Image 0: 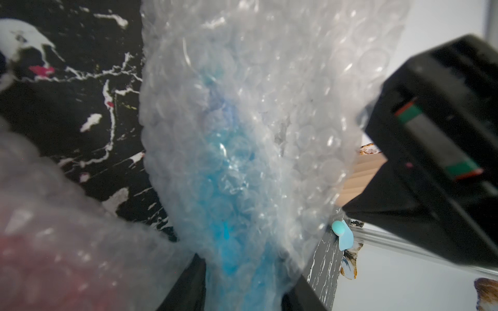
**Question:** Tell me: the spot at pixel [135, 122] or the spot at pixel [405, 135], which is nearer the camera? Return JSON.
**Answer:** {"estimate": "spot at pixel [405, 135]"}

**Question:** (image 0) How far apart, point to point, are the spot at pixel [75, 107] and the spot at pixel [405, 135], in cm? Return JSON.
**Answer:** {"estimate_cm": 15}

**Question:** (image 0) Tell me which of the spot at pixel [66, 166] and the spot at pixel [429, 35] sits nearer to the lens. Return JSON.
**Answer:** {"estimate": "spot at pixel [66, 166]"}

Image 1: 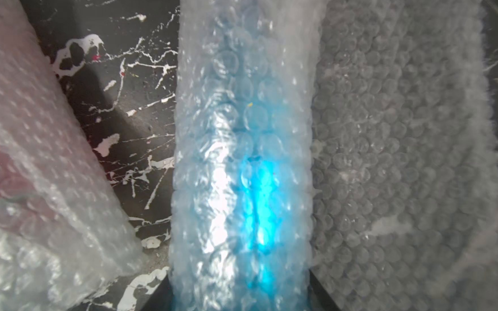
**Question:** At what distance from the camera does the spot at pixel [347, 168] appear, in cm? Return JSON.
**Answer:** {"estimate_cm": 13}

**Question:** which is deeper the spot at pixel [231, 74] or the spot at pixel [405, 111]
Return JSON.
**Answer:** {"estimate": "spot at pixel [405, 111]"}

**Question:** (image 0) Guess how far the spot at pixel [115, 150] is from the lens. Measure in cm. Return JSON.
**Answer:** {"estimate_cm": 9}

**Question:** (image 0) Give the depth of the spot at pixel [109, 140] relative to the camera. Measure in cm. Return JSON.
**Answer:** {"estimate_cm": 9}

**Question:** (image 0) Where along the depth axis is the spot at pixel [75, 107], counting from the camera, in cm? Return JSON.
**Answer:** {"estimate_cm": 8}

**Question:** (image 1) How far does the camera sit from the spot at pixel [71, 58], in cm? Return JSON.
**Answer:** {"estimate_cm": 14}

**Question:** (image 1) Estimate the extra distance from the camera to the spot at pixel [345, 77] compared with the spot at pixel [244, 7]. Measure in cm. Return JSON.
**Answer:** {"estimate_cm": 7}

